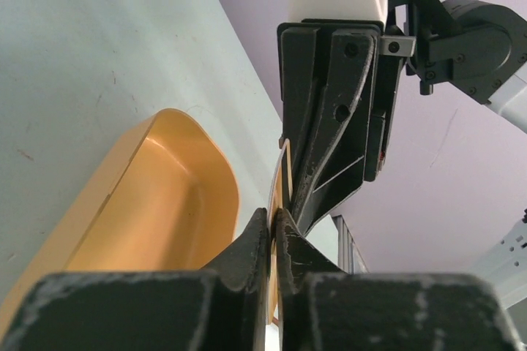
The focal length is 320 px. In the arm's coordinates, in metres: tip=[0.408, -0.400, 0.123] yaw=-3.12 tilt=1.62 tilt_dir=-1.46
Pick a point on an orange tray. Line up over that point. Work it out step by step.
Orange tray: at (149, 219)
Where the gripper would land: (113, 272)
Gap right in the image ≈ 0.011 m
Gap up in the image ≈ 0.047 m
Image right, in the arm's axes = (cos(yaw), sin(yaw)) = (cos(-3.12), sin(-3.12)) = (-1.000, -0.022)
Image up, in the arm's axes = (-sin(yaw), cos(yaw)) = (0.022, -1.000)
Move = gap right × image right + gap up × image up = 0.011 × (-1.000, -0.022) + 0.047 × (0.022, -1.000) = (-0.010, -0.047) m
New position = tip + move = (0.408, -0.400) + (-0.010, -0.047) = (0.398, -0.447) m
Distance to move = √((-0.010)² + (-0.047)²) = 0.048 m
Lined up before moving (within 0.02 m)? 0.048 ≥ 0.02, so no
